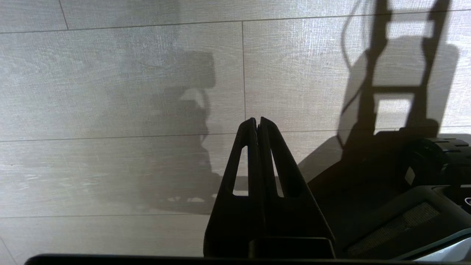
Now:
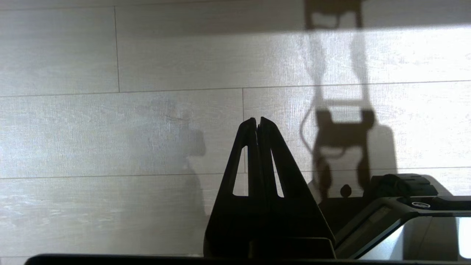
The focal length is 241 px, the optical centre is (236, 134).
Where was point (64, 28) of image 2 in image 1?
out of view
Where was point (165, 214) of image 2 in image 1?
[155, 178]
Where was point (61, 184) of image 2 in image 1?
[28, 148]
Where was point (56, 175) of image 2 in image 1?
[18, 138]
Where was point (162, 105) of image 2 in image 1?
[131, 48]
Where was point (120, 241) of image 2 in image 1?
[111, 204]
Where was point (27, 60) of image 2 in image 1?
out of view
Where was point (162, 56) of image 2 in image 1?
out of view
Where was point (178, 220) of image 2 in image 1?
[171, 183]
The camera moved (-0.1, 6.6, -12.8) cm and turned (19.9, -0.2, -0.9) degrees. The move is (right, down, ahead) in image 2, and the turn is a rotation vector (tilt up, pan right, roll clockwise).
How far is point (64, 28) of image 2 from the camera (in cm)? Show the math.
Same point in image 1: out of view, so can't triangulate
Depth by eye ≈ 55.5 cm
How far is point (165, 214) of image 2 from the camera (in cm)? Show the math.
Same point in image 1: (155, 178)
Lens distortion: small
Corrected for the turn = (155, 178) rotated by (-19.9, 0.2, 0.9) degrees = (143, 273)
Parallax in y = 273 - 214 = 59 px
Pixels from centre = 273 - 134 = 139 px
Depth = (focal length × move down - pixels from centre × move ahead) / parallax = (241 × 6.6 - 139 × (-12.8)) / 59 = (1590.6 - (-1779.2)) / 59 = 3369.8 / 59 = 57.1 cm
